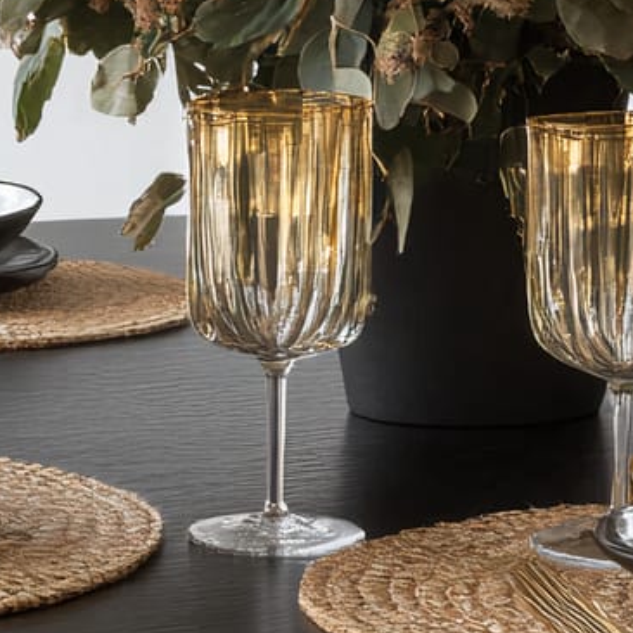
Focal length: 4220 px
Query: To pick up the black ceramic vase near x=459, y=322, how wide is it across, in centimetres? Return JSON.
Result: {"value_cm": 11.6}
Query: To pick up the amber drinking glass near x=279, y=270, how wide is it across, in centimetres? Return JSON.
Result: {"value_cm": 7.3}
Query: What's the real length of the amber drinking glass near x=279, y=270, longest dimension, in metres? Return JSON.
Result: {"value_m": 0.189}
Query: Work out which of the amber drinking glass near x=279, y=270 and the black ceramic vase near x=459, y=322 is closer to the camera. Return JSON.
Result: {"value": "amber drinking glass"}
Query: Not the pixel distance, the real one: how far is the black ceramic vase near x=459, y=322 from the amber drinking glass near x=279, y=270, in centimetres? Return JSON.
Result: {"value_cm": 28.8}
